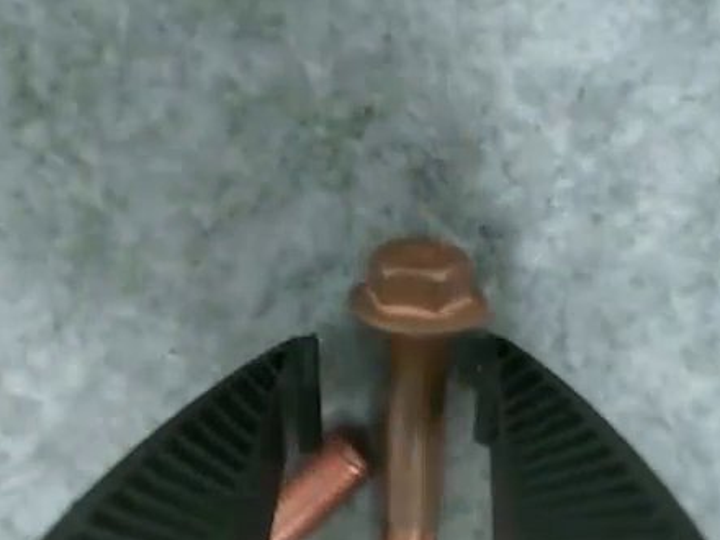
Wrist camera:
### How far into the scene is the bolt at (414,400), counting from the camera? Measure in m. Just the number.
0.11

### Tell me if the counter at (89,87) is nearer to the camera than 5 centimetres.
no

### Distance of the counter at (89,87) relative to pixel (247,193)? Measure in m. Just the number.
0.03

